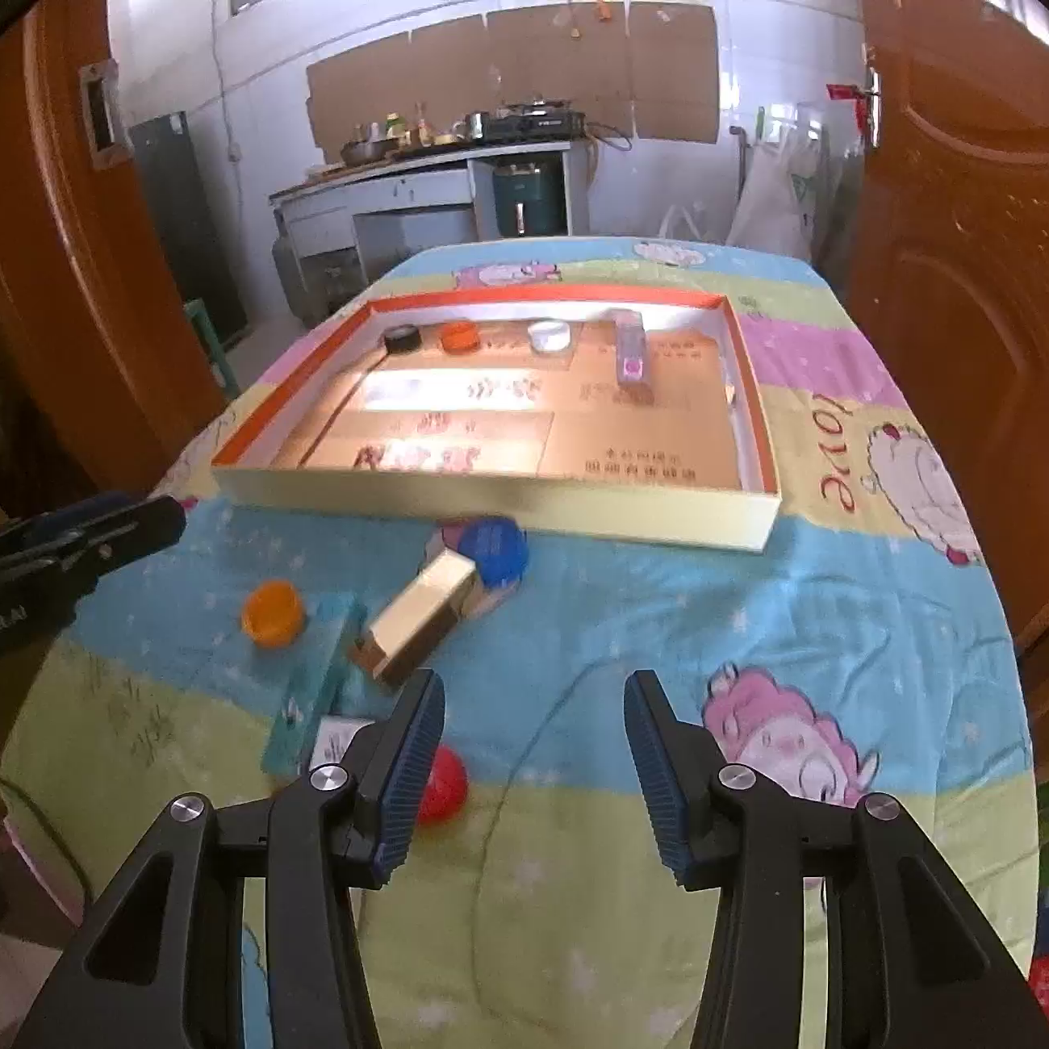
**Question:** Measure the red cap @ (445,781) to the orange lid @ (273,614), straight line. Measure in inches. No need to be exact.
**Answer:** 4

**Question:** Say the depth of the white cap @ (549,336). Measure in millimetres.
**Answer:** 328

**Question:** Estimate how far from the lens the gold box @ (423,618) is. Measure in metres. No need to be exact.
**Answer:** 0.18

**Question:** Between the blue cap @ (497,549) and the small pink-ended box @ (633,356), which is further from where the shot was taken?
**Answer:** small pink-ended box

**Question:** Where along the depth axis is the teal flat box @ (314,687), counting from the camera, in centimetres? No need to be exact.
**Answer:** 17

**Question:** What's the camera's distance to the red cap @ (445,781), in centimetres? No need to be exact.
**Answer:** 15

